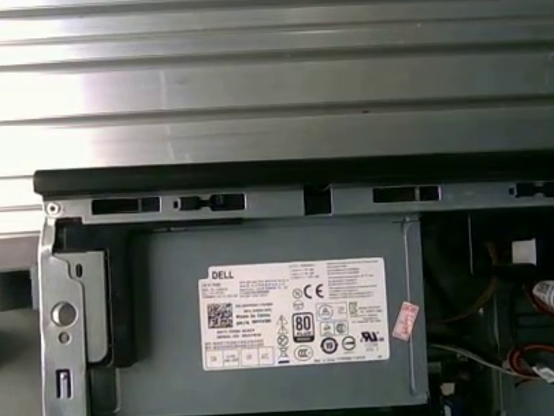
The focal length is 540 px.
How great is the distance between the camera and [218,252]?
0.220 meters

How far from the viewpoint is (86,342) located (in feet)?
0.655

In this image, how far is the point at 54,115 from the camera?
1.233ft

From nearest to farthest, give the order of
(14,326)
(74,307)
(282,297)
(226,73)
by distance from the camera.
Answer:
(74,307), (282,297), (14,326), (226,73)

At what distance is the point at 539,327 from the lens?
349mm

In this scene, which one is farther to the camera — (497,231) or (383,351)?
(497,231)

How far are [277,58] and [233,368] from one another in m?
0.249

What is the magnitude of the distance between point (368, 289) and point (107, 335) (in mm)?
107

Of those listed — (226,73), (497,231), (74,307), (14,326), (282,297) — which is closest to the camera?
(74,307)

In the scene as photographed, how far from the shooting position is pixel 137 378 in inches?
8.30

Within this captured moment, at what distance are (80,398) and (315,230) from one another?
11.4 centimetres

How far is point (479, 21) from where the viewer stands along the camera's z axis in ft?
1.358

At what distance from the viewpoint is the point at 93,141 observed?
377 millimetres

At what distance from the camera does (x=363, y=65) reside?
15.81 inches

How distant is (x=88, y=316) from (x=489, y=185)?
0.167 m

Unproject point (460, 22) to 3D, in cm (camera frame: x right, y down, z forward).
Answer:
(13.2, -13.3, 41.2)

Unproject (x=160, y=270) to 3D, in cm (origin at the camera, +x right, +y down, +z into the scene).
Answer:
(-4.7, 2.5, 21.6)

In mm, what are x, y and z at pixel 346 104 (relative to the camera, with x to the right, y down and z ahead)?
(49, -73, 397)

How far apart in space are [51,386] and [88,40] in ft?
0.883

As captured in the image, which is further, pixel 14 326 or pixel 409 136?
pixel 409 136

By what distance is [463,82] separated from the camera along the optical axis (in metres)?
0.407

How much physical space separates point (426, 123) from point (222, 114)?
0.146 metres
